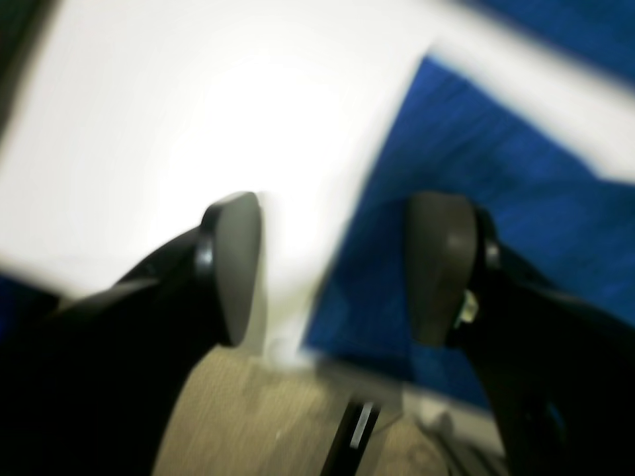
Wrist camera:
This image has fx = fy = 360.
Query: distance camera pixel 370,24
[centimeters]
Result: approximately 11.9 cm
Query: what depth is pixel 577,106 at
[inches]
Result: approximately 4.6 in
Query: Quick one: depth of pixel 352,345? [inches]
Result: approximately 4.7 in
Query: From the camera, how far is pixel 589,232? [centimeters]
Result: approximately 11.9 cm
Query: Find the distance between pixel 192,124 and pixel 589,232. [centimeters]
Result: approximately 14.0 cm
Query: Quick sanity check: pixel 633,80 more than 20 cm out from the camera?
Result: no
